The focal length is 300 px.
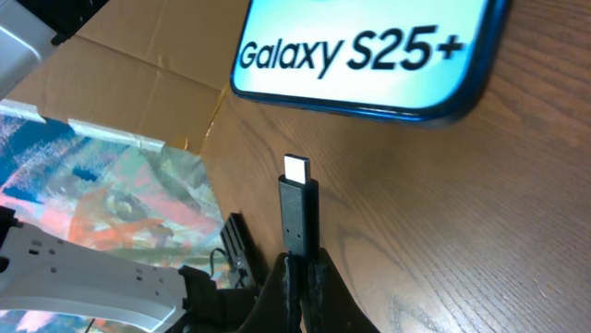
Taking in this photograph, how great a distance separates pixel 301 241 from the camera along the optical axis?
0.291ft

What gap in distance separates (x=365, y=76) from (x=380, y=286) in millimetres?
329

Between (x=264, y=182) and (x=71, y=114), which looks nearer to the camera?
(x=264, y=182)

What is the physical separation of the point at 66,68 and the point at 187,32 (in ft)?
0.937

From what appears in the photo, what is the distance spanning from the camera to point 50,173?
2.602ft

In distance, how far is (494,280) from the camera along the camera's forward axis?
25.5cm

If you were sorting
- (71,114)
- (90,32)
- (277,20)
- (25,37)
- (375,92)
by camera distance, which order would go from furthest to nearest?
(71,114), (90,32), (25,37), (277,20), (375,92)

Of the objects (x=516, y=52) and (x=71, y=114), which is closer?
(x=516, y=52)

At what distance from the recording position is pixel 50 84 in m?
0.681

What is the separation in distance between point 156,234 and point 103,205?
0.650ft

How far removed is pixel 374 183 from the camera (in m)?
0.377

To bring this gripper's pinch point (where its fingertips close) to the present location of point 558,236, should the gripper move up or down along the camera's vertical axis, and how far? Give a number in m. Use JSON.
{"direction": "down", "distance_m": 0.020}

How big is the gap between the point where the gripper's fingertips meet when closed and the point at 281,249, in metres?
0.414

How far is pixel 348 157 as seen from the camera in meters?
0.421

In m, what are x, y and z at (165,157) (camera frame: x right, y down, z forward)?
(-0.384, -0.022, 0.905)

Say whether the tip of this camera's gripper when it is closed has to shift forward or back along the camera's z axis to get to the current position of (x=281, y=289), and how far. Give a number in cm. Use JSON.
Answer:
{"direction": "back", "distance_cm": 2.3}

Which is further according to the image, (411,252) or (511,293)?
(411,252)

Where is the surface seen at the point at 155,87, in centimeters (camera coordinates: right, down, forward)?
(-35.5, -20.1, 77.3)

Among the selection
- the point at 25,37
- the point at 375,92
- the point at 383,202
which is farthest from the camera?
the point at 383,202

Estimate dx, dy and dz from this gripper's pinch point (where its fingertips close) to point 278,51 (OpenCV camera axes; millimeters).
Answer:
(-4, -67, -11)

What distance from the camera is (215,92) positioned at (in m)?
0.844

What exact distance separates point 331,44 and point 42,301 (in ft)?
1.060

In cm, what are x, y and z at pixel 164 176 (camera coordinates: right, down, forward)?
(-39.9, 3.5, 93.3)

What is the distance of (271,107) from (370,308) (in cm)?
42.1

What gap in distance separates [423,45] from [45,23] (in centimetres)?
19.6

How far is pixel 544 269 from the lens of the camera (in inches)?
9.10

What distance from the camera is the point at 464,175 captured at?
0.962 feet
